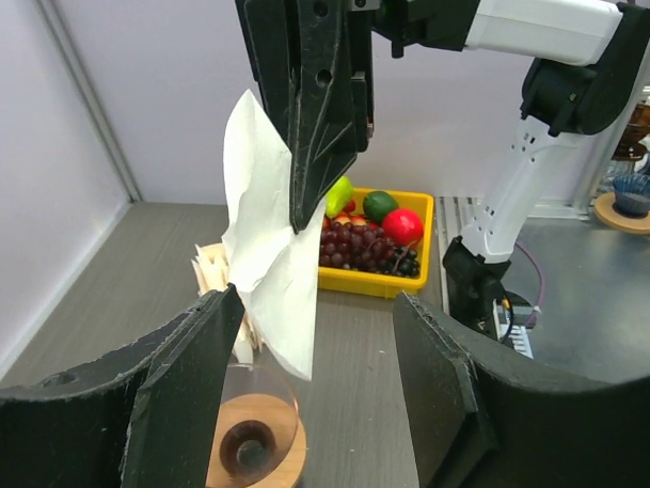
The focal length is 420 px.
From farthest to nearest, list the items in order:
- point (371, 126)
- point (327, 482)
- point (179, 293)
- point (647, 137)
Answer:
point (647, 137) → point (179, 293) → point (327, 482) → point (371, 126)

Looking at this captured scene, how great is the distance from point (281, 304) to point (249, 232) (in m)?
0.041

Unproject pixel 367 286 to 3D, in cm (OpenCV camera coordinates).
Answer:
(7.3, 7.3, 71.6)

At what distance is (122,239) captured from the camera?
90.3cm

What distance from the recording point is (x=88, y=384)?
0.223ft

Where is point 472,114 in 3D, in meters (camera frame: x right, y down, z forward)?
(0.281, -0.246, 0.799)

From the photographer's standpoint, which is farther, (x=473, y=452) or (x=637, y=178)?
(x=637, y=178)

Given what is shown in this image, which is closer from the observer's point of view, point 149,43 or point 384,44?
point 384,44

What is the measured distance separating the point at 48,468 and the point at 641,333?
808 millimetres

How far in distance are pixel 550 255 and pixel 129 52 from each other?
888 millimetres

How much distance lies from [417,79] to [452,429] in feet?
2.526

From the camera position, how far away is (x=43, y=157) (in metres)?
0.772

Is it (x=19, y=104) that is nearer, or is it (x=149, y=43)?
(x=19, y=104)

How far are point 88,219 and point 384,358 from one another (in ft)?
2.273

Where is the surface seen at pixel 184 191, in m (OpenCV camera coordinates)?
(-0.338, -0.125, 1.006)

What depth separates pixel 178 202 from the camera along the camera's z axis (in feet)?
3.398

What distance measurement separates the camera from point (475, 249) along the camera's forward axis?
0.585 m

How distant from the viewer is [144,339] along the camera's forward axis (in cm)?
9.8

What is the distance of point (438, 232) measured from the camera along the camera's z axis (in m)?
0.852

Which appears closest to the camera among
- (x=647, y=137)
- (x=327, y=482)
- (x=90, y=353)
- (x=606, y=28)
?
(x=606, y=28)

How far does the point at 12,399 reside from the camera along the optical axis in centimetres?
4.1

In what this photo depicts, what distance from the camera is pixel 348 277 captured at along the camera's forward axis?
0.698 m

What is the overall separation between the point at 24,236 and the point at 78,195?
6.10 inches
